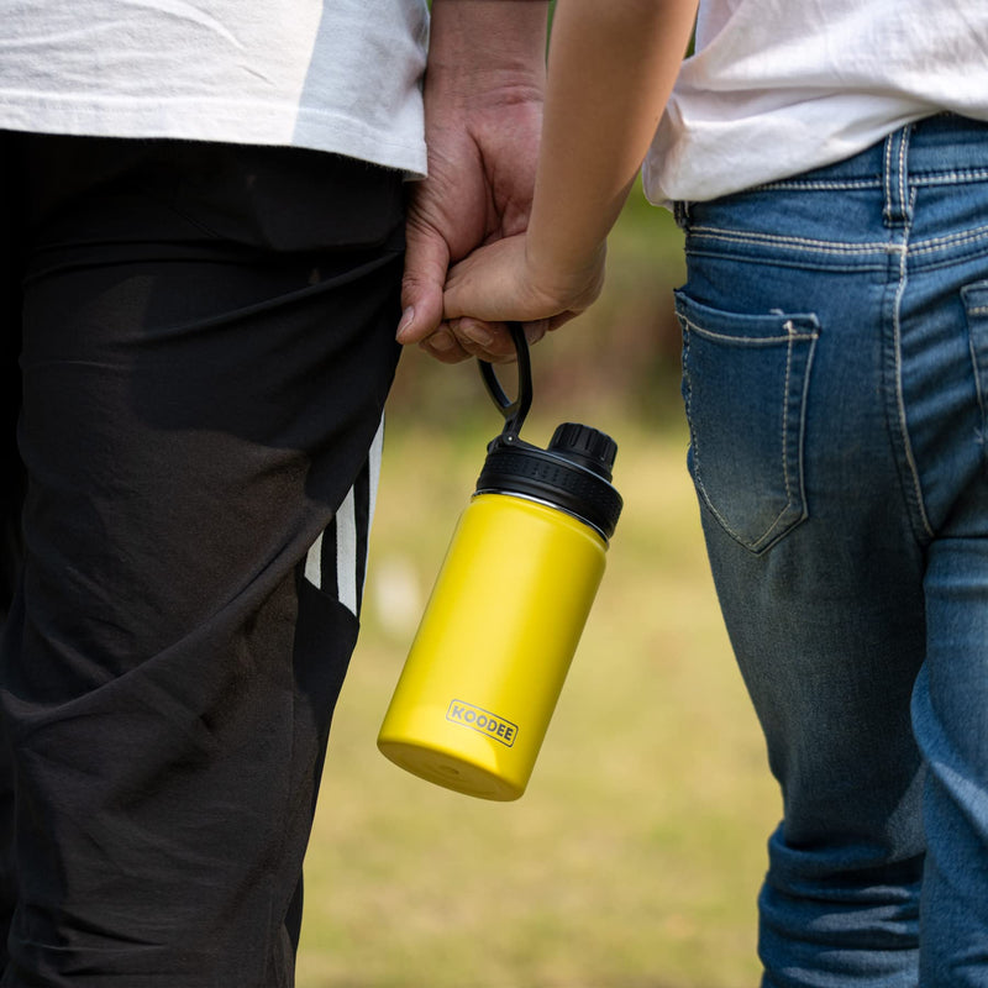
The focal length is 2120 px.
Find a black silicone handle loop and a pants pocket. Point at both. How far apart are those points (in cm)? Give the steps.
Black silicone handle loop: pixel (524, 384), depth ≈ 110.2 cm
Pants pocket: pixel (747, 416), depth ≈ 94.4 cm
Offset across the image ≈ 10.0 cm
Depth offset = 110.2 − 94.4 = 15.8 cm
Straight-line distance = √(offset across the image² + depth offset²) = √(10.0² + 15.8²) = 18.7 cm
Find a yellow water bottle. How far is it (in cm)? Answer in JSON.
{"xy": [504, 607], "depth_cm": 104.2}
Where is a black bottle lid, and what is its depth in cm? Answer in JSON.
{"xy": [551, 466], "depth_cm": 107.0}
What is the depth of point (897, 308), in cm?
89.5
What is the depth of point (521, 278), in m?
1.05
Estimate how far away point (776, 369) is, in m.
0.93
